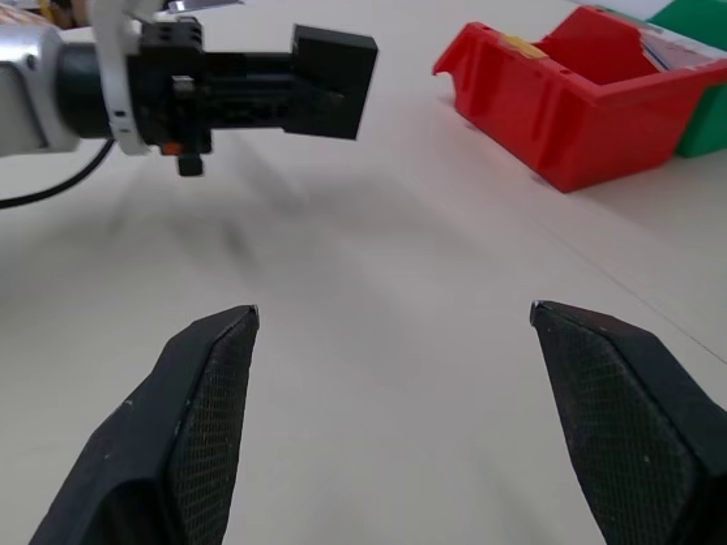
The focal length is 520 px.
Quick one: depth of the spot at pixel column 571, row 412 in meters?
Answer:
I'd say 0.089 m.
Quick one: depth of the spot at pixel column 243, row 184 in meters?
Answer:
I'd say 0.347 m.
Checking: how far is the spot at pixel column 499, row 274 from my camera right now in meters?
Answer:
0.299 m from the camera.
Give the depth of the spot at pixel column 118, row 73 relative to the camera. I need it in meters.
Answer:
About 0.232 m.
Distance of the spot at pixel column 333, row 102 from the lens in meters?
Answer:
Maybe 0.269 m.
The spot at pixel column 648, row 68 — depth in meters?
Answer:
The spot at pixel column 648, row 68 sits about 0.418 m away.
